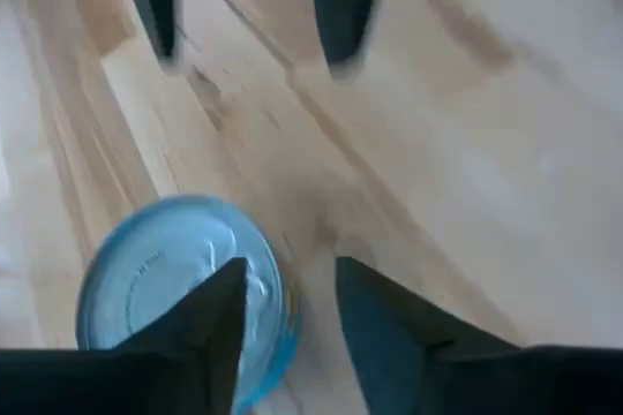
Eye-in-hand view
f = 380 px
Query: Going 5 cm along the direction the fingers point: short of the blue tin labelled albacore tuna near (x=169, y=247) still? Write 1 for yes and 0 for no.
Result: 0
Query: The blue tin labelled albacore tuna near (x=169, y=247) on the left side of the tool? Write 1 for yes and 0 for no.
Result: 1
